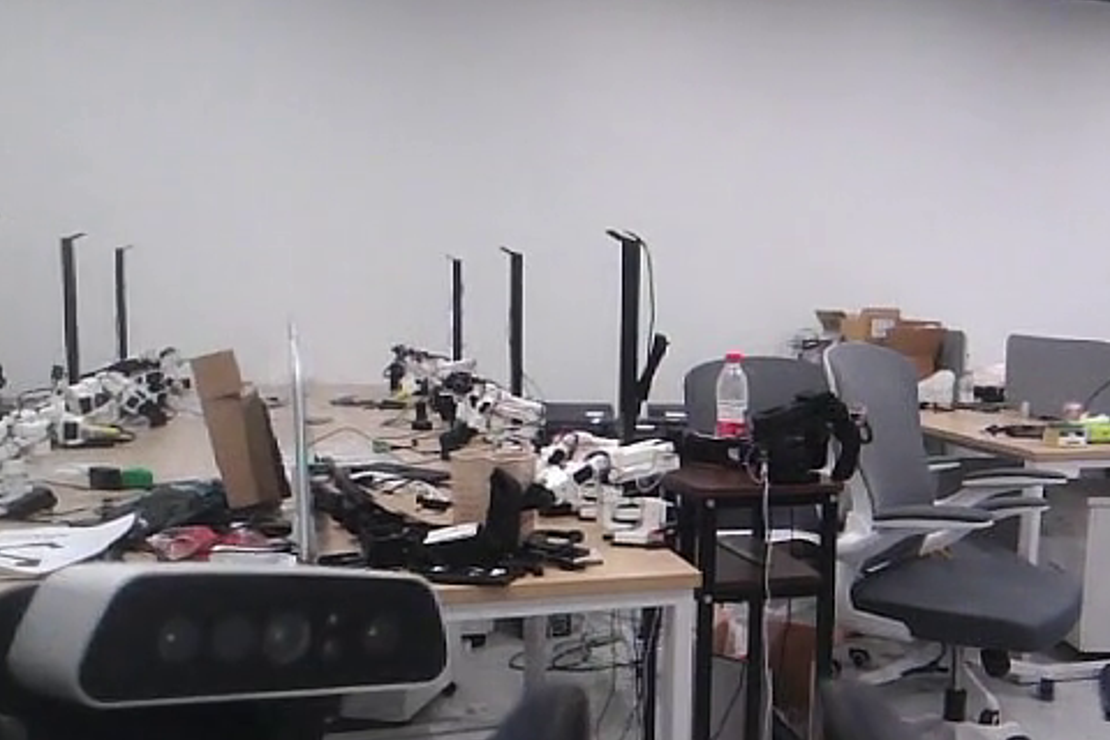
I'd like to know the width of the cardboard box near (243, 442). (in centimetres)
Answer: 10.3 centimetres
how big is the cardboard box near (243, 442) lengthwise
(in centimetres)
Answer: 26.5 centimetres
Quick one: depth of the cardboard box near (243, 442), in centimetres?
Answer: 192.9 centimetres
